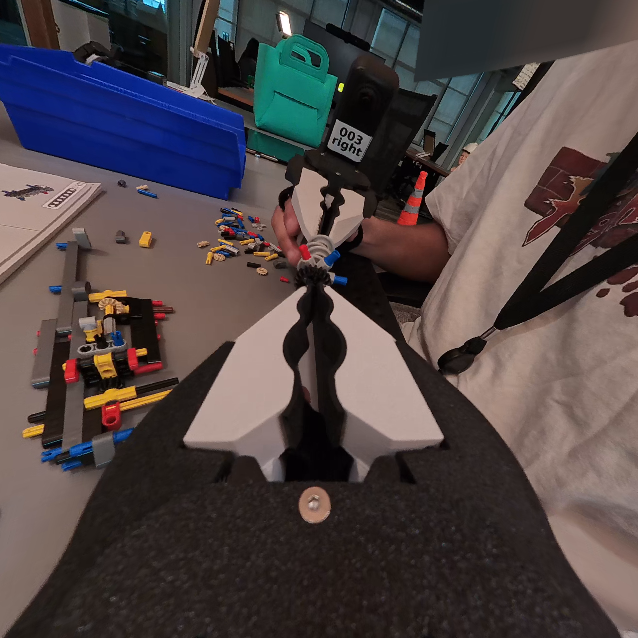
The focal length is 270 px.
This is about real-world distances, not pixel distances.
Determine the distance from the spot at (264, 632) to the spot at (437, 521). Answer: 3.1 centimetres
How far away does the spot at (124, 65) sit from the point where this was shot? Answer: 411.7 centimetres
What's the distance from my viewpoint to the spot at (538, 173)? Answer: 24.7 centimetres
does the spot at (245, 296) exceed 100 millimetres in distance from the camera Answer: yes
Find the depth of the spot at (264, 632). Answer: 3.7 centimetres
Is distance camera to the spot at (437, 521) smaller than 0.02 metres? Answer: no
